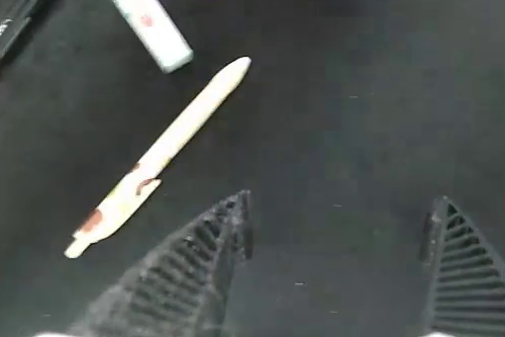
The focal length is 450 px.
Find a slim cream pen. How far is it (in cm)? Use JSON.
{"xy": [163, 152], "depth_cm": 25.5}
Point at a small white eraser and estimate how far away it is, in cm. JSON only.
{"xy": [143, 29], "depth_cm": 25.6}
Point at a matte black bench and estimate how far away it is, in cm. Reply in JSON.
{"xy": [455, 56], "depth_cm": 30.3}
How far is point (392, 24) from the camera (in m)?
0.297
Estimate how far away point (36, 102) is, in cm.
25.0
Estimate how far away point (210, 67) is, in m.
0.266
